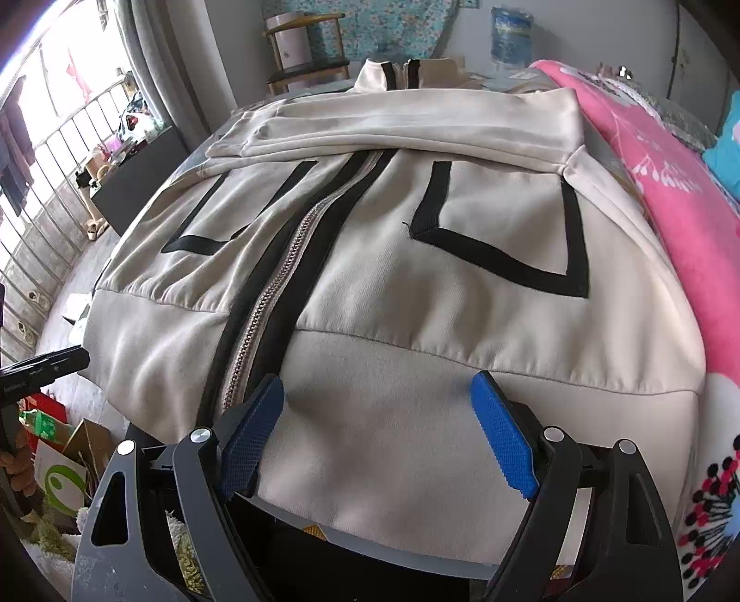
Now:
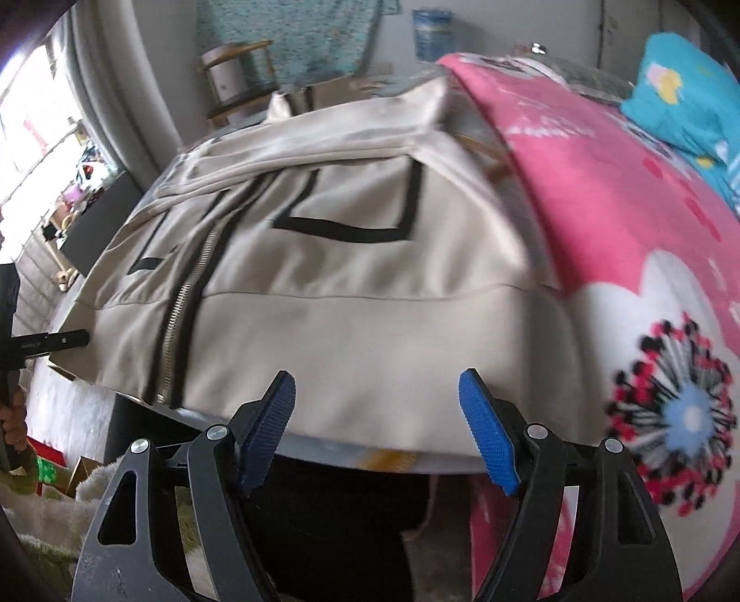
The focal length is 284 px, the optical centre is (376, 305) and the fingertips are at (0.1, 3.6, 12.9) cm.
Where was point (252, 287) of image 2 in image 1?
[388, 334]
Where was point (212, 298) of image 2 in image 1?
[316, 337]
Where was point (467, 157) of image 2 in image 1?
[631, 200]
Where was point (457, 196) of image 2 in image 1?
[624, 246]
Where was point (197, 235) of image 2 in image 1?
[273, 219]
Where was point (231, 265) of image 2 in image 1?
[347, 285]
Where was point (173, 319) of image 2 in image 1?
[239, 351]
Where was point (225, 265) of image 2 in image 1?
[336, 282]
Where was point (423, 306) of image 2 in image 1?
[616, 400]
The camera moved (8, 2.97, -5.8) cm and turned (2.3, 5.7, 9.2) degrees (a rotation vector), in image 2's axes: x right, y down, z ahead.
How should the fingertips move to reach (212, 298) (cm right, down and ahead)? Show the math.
Match in image 1: (316, 337)
Lens distortion: too large to triangulate
Estimated depth ≈ 18.0 cm
Right of the camera ≈ -11.8 cm
Down from the camera ≈ -0.5 cm
From the fingertips = (right, down, depth) − fingertips = (-11.8, -0.5, 18.0) − (0.1, 3.6, 12.9) = (-11.9, -4.1, 5.1) cm
Between the fingers? no
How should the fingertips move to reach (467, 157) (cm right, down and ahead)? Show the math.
Match in image 1: (631, 200)
Lens distortion: too large to triangulate
Estimated depth ≈ 21.4 cm
Right of the camera ≈ 7.8 cm
Down from the camera ≈ -12.8 cm
From the fingertips = (right, down, depth) − fingertips = (7.8, -12.8, 21.4) − (0.1, 3.6, 12.9) = (7.7, -16.4, 8.5) cm
Between the fingers? no
